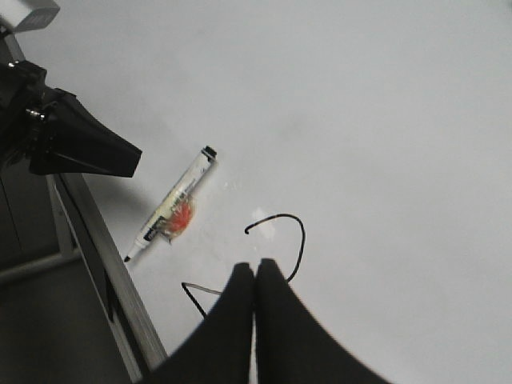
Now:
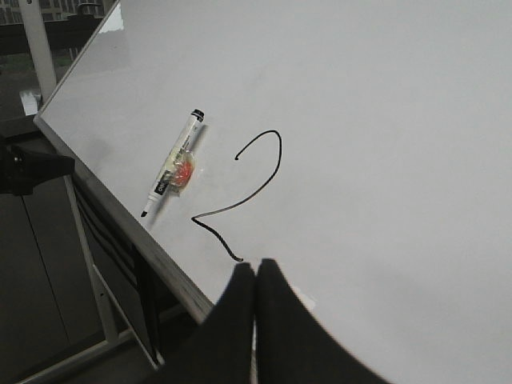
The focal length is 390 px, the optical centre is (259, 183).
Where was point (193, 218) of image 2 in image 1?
[183, 283]
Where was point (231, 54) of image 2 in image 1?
[262, 71]
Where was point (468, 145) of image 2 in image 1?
out of view
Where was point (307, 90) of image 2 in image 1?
[349, 181]
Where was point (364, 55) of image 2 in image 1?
[430, 172]
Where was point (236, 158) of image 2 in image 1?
[246, 231]
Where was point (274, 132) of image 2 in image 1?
[297, 220]
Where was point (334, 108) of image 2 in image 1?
[378, 227]
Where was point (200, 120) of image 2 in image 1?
[210, 161]
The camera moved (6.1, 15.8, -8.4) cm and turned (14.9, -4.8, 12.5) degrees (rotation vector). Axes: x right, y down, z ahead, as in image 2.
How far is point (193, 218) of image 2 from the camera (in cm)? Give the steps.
Same point in image 1: (183, 283)
Lens distortion: small
With the camera's turn undone = (183, 283) rotated by (-14.9, 4.8, -12.5) degrees = (247, 412)
Parallax in y = 412 - 218 = 194 px
Pixels from centre = 412 - 183 = 229 px
Depth = (focal length * move down - pixels from centre * move ahead) / parallax = (390 * 15.8 - 229 * (-8.4)) / 194 = (6162 - (-1923.6)) / 194 = 8085.6 / 194 = 41.7 cm
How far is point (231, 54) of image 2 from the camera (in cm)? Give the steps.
Same point in image 1: (262, 71)
Lens distortion: small
With the camera's turn undone = (262, 71) rotated by (-14.9, 4.8, -12.5) degrees = (281, 173)
Parallax in y = 173 - 54 = 119 px
Pixels from centre = 173 - 183 = -10 px
Depth = (focal length * move down - pixels from centre * move ahead) / parallax = (390 * 15.8 - (-10) * (-8.4)) / 119 = (6162 - 84) / 119 = 6078 / 119 = 51.1 cm
